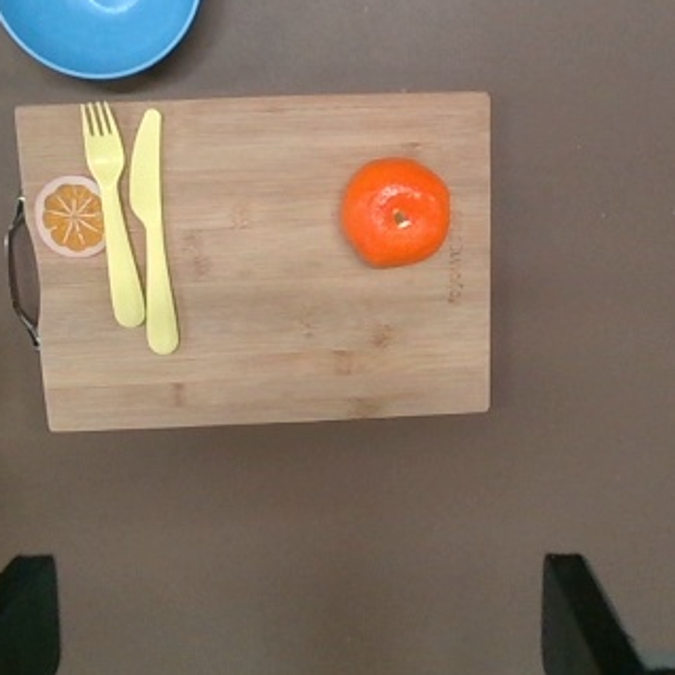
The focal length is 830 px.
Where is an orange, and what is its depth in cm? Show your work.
Location: (397, 204)
Endpoints: (340, 212), (448, 212)
Size in pixels = 448 - 340 = 108 px
Real size: about 7.2 cm
Depth = focal length * real size / size in pixels = 830 * 7.2 / 108 = 55.3 cm
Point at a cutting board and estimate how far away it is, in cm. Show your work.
Location: (293, 332)
Endpoints: (36, 267), (490, 255)
Size in pixels = sqrt((490 - 36)^2 + (267 - 255)^2) = 454 px
Real size: about 32.8 cm
Depth = focal length * real size / size in pixels = 830 * 32.8 / 454 = 60.0 cm
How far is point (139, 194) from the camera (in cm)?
57.7
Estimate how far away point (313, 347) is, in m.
0.609
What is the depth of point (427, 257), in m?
0.603
